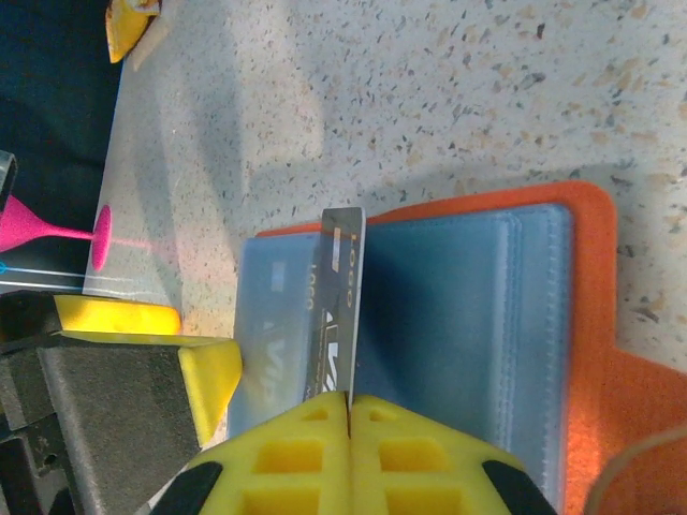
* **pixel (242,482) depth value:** 0.06 meters
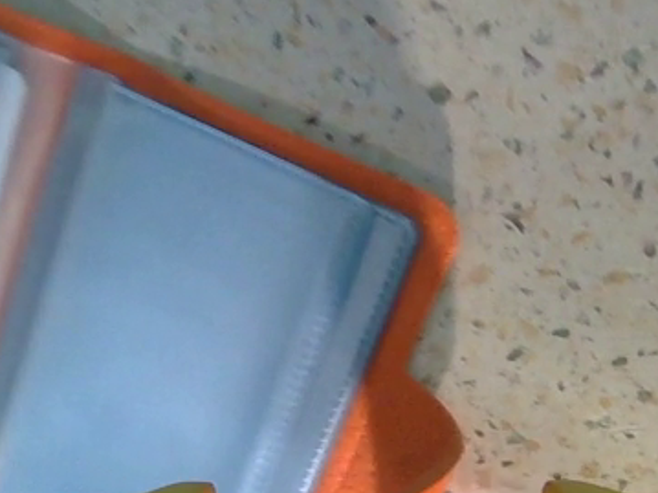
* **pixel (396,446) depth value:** 0.12 meters
